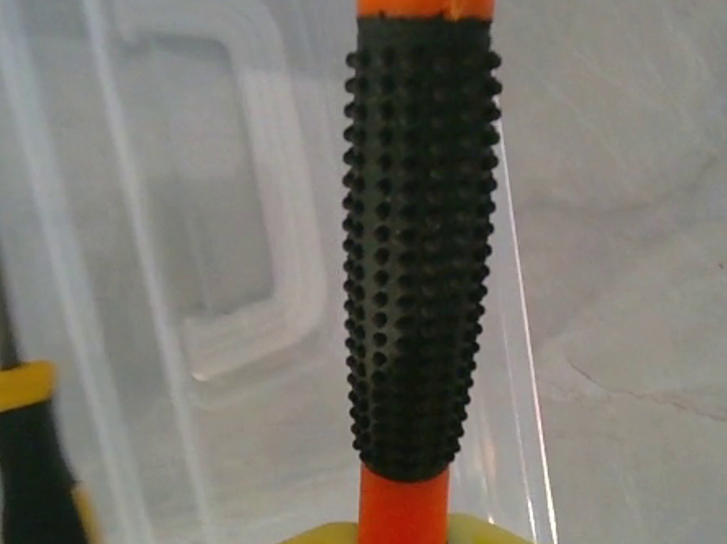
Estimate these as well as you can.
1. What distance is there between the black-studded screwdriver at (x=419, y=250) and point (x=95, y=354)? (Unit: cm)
Roughly 18.4 cm.
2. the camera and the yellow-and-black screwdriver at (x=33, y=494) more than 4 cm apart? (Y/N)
Y.
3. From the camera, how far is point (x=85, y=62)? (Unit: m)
Roughly 0.213 m.
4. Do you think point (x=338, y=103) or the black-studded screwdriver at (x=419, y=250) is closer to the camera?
The black-studded screwdriver at (x=419, y=250).
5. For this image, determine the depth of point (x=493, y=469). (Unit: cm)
Roughly 26.1 cm.
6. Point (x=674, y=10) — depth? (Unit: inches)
Roughly 10.6 in.
